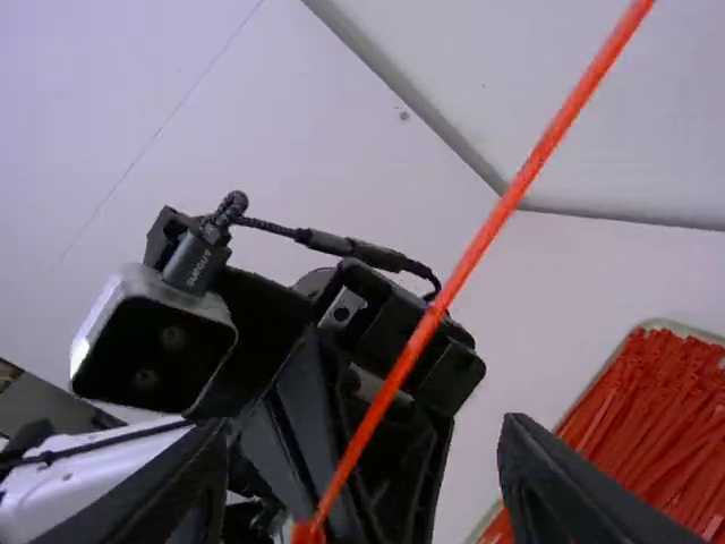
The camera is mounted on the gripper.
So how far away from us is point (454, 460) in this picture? 25 inches
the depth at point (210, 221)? 6 inches
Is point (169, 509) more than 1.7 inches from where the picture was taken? Yes
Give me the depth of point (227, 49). 28 inches
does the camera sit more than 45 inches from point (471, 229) No
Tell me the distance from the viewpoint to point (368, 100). 31 inches
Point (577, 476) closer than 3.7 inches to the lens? Yes
